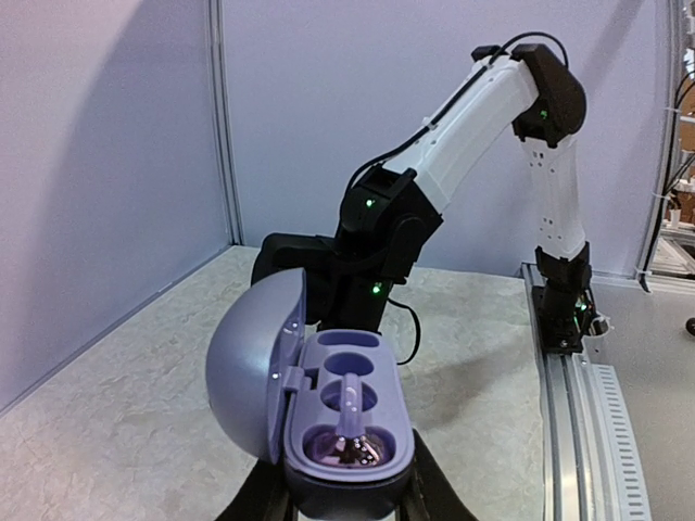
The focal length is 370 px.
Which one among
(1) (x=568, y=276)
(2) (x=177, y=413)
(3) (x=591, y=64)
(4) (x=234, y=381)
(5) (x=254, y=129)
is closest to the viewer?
(4) (x=234, y=381)

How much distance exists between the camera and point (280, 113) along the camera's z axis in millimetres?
821

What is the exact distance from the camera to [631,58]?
0.507 meters

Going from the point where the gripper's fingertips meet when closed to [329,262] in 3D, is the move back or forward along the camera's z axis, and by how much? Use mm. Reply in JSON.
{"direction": "forward", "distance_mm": 208}

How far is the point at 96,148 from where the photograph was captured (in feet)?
1.796

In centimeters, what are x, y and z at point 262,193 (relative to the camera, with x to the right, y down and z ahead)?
(-21.1, -15.8, 92.5)

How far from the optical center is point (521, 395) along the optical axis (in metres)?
0.420

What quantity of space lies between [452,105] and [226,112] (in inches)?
28.02

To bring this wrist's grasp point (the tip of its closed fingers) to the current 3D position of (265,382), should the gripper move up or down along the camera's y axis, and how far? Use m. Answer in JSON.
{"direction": "up", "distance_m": 0.030}

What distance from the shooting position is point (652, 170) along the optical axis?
1.882ft

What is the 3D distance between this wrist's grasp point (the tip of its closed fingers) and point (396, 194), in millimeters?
227

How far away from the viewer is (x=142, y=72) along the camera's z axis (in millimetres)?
609

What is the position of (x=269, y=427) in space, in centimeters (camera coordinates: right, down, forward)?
(-1.3, 3.1, 6.1)

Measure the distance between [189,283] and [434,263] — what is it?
548 millimetres

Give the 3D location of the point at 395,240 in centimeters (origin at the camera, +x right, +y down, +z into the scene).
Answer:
(4.1, -1.2, 29.3)

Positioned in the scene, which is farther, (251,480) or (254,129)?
(254,129)

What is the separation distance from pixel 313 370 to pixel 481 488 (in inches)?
13.26

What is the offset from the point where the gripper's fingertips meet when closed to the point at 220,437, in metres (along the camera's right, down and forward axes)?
(-0.147, 0.164, 0.293)

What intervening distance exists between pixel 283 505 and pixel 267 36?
2.974 feet

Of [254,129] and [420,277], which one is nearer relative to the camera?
[420,277]

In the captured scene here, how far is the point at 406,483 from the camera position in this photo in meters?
0.066

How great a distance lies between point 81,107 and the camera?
0.499 metres

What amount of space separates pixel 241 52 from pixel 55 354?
2.537ft

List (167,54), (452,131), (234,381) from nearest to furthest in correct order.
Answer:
(234,381) → (452,131) → (167,54)

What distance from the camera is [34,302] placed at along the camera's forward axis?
1.493ft

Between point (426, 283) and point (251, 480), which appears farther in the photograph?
point (426, 283)

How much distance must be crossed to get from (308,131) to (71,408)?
0.725 meters
